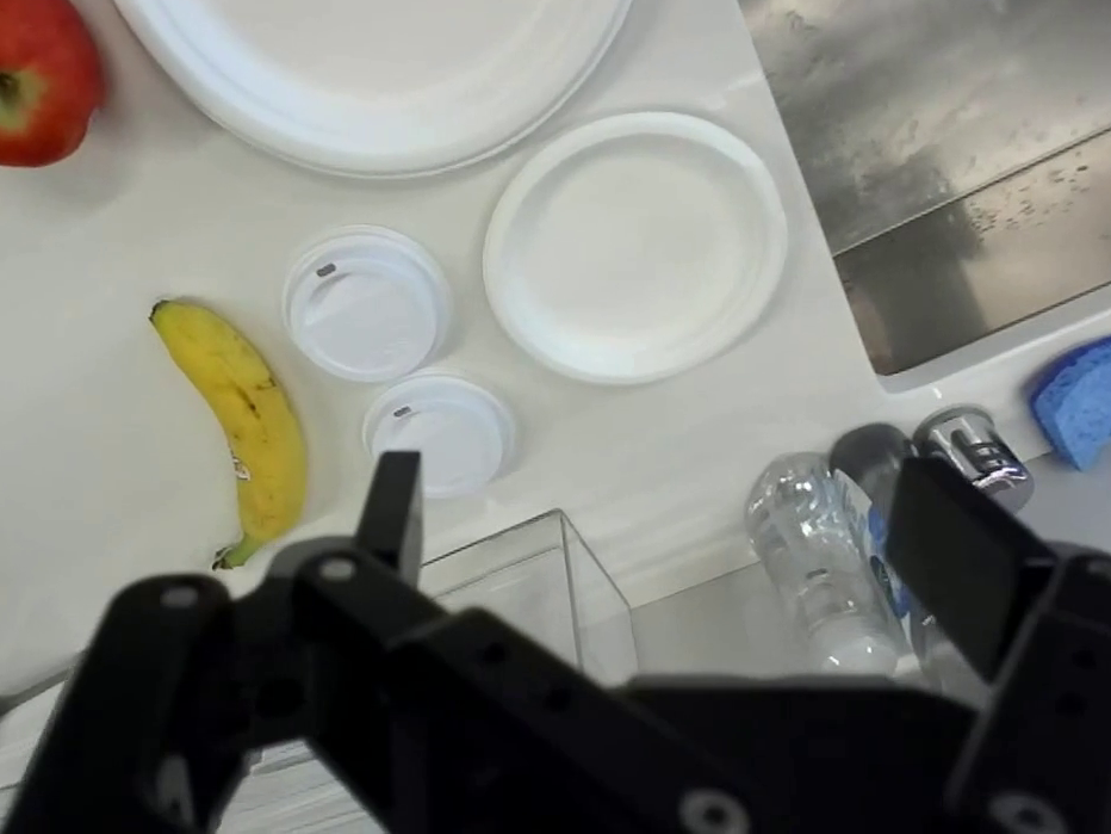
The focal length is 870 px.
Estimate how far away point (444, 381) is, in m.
0.486
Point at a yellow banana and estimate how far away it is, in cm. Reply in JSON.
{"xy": [246, 417], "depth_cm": 46.9}
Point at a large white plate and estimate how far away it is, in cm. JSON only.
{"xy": [389, 76], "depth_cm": 39.0}
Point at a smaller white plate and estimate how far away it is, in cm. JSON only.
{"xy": [637, 247], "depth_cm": 44.2}
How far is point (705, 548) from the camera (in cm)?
56.7
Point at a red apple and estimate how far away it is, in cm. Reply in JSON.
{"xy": [1, 70], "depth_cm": 32.8}
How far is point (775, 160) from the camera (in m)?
0.419
